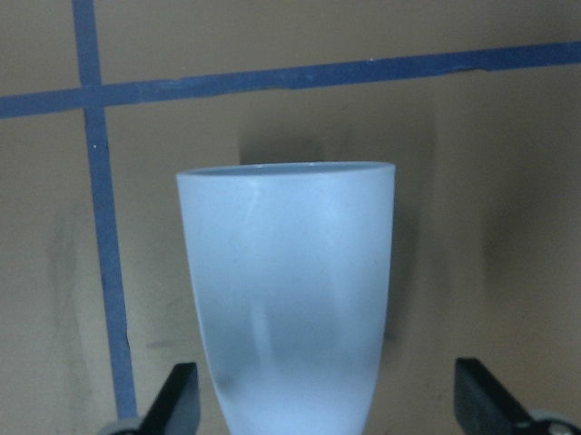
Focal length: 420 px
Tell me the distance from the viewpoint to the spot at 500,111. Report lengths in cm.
19.6

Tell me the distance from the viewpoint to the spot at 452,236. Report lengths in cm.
20.0

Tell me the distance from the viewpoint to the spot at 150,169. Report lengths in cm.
20.0

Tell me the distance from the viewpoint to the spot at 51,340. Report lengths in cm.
20.6

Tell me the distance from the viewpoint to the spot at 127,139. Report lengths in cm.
20.0

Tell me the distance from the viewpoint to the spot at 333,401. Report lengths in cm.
15.4

